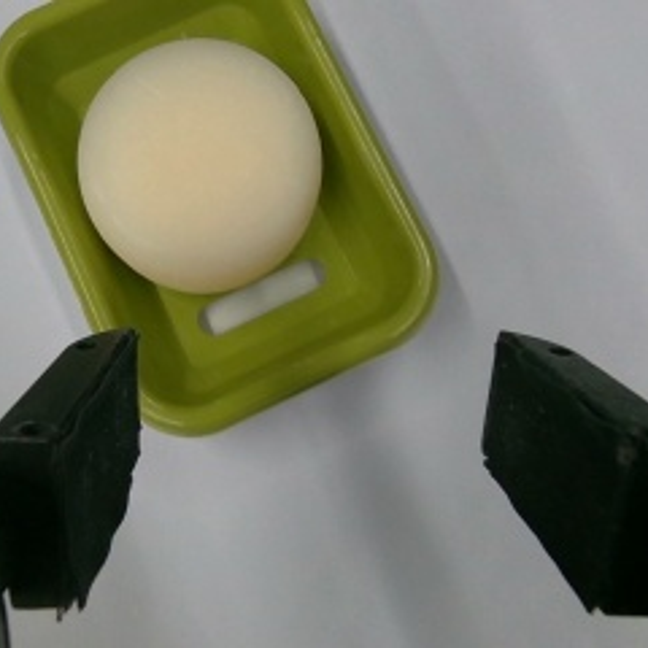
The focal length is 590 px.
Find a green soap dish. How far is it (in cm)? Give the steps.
Location: (214, 376)
Edges: (59, 251), (359, 109)
Size in the image = √((359 - 59)² + (251 - 109)²) = 332 px
Physical size ≈ 9.1 cm
Distance from the camera = focal length · physical size / size in the image = 590 · 9.1 / 332 = 16.2 cm
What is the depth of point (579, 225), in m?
0.194
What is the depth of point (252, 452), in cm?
18.9
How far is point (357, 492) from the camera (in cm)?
18.7
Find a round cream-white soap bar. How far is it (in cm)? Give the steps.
Location: (198, 147)
Edges: (199, 39), (199, 292)
Size in the image = 292 - 39 = 253 px
Physical size ≈ 6.7 cm
Distance from the camera = focal length · physical size / size in the image = 590 · 6.7 / 253 = 15.6 cm
